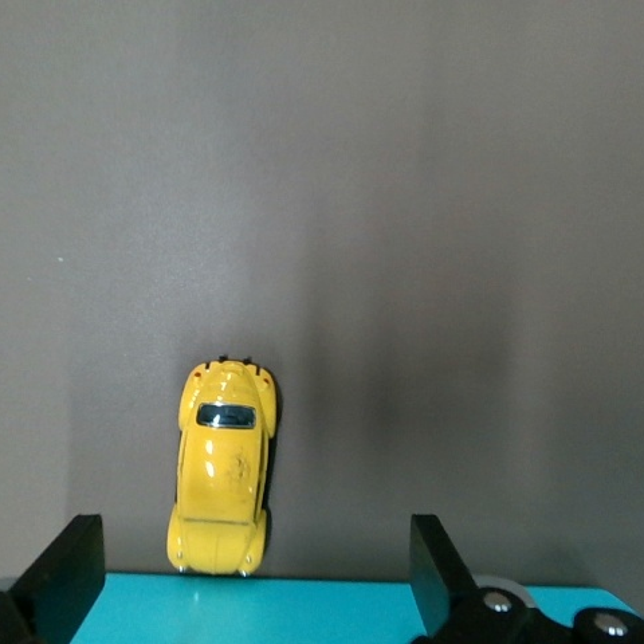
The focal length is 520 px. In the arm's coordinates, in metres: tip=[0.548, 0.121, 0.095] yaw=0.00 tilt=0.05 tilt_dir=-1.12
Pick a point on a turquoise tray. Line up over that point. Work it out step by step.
Turquoise tray: at (260, 611)
Where the gripper would land: (265, 439)
Offset right in the picture ≈ -0.004 m
Offset up in the picture ≈ -0.078 m
Picture right, in the arm's axes = (cos(yaw), sin(yaw)) = (cos(0.00), sin(0.00)) = (1.000, 0.000)
Picture up, in the arm's axes = (-sin(yaw), cos(yaw)) = (0.000, 1.000)
Move = offset right × picture right + offset up × picture up = -0.004 × (1.000, 0.000) + (-0.078) × (0.000, 1.000) = (-0.004, -0.078) m
Goal = tip + move = (0.548, 0.121) + (-0.004, -0.078) = (0.544, 0.043) m
Length of the move = √((-0.004)² + (-0.078)²) = 0.078 m
Lined up before the move (within 0.02 m)? 0.078 ≥ 0.02, so no
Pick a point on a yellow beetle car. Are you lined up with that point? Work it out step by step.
Yellow beetle car: at (220, 467)
Where the gripper would land: (265, 439)
Offset right in the picture ≈ -0.020 m
Offset up in the picture ≈ -0.009 m
Picture right, in the arm's axes = (cos(yaw), sin(yaw)) = (cos(0.00), sin(0.00)) = (1.000, 0.000)
Picture up, in the arm's axes = (-sin(yaw), cos(yaw)) = (0.000, 1.000)
Move = offset right × picture right + offset up × picture up = -0.020 × (1.000, 0.000) + (-0.009) × (0.000, 1.000) = (-0.020, -0.009) m
Goal = tip + move = (0.548, 0.121) + (-0.020, -0.009) = (0.528, 0.112) m
Length of the move = √((-0.020)² + (-0.009)²) = 0.022 m
Lined up (within 0.02 m)? 0.022 ≥ 0.02, so no
